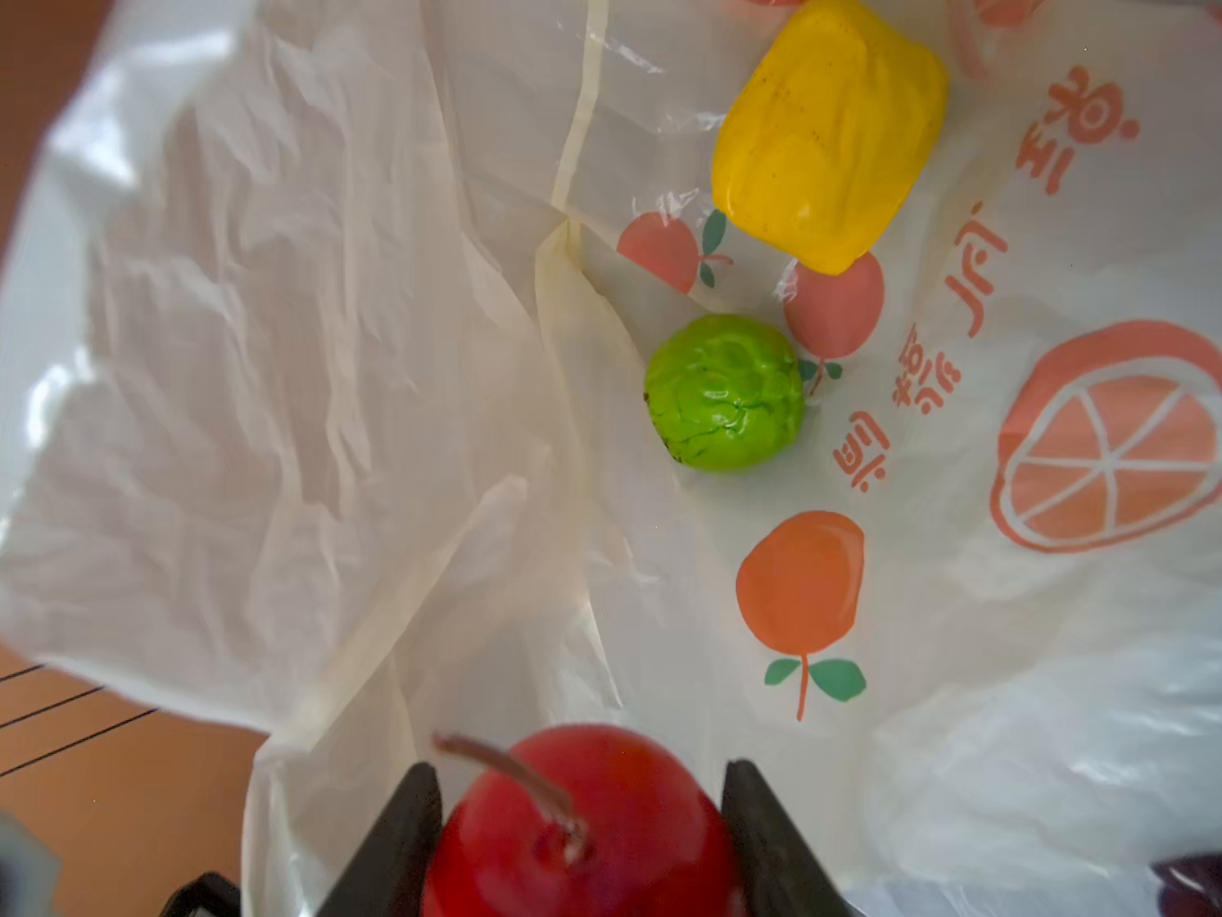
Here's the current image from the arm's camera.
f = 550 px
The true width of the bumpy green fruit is three inches.
